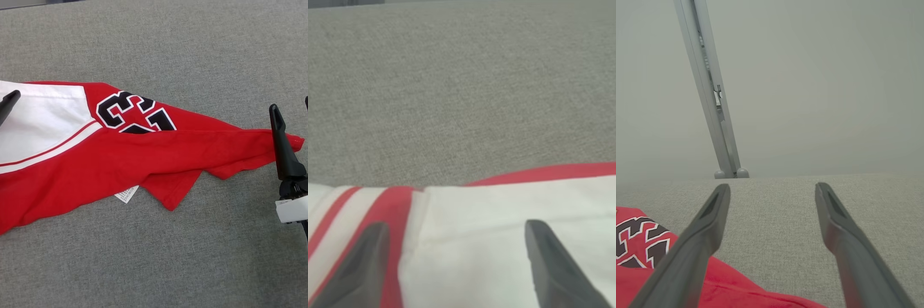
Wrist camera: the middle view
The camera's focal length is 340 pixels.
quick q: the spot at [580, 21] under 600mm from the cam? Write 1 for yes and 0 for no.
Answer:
1
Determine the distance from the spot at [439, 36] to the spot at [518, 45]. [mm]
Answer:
61mm
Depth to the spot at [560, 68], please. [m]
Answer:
0.267m
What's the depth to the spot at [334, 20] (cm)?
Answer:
22.4cm
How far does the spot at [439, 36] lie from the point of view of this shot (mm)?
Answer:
244mm
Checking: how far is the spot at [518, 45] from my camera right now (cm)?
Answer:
26.6cm
